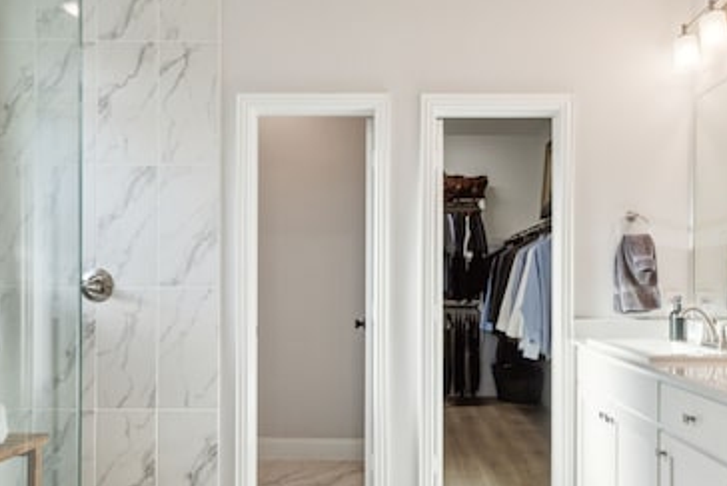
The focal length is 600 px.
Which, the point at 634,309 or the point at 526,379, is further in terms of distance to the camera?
the point at 526,379

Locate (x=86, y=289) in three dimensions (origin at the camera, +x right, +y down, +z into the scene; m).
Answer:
(-1.29, 0.23, 2.89)

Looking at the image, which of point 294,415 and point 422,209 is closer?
point 422,209

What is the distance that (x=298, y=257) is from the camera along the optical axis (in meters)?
3.82

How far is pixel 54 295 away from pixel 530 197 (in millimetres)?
4177

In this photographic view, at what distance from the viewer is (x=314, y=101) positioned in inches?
115

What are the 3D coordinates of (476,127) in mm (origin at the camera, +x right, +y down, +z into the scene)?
(897, -894, 4726)

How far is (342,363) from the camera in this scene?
12.4 ft

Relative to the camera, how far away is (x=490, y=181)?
17.2ft

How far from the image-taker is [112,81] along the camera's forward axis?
300cm

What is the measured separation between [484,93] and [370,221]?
31.9 inches

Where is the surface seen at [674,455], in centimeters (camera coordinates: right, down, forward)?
(95, 65, 172)

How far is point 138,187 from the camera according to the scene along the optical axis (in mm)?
2947

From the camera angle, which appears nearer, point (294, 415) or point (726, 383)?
point (726, 383)

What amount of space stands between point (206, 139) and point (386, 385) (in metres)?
1.45

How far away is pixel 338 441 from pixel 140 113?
7.21 ft

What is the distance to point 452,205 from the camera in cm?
504

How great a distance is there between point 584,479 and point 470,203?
112 inches

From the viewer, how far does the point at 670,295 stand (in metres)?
2.79

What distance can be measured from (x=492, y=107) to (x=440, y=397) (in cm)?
140

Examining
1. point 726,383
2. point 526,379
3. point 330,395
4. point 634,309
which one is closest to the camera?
point 726,383

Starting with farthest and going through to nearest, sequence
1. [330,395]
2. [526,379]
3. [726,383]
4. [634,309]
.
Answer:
1. [526,379]
2. [330,395]
3. [634,309]
4. [726,383]

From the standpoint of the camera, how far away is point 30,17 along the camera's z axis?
70.6 inches
